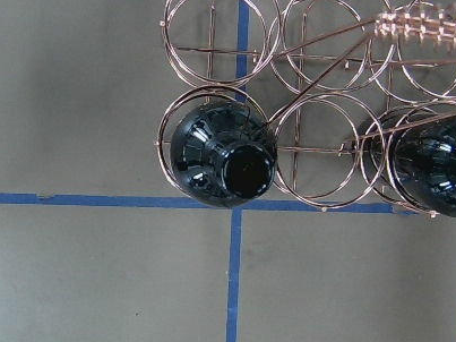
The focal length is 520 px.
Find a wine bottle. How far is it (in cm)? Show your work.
Location: (204, 154)
Opposite edges: (224, 101), (224, 206)
Size in the image = 206 − 101 = 105 px
Actual size ≈ 6.9 cm
Distance = focal length × actual size / size in the image = 520 × 6.9 / 105 = 34.2 cm
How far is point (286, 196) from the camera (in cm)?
50.3
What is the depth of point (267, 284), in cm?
50.7
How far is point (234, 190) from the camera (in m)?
0.25
